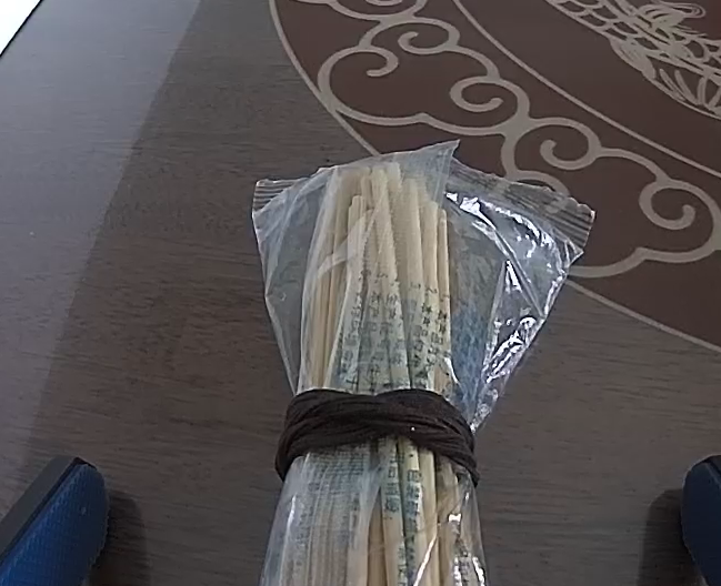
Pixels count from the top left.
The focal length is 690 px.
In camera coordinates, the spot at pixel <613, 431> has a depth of 12.1 cm.
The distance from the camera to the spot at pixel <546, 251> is 13.6 cm.
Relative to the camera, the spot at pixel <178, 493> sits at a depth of 12.0 cm.
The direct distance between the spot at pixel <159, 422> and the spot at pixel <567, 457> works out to 7.8 cm.
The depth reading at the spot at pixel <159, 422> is 12.8 cm.
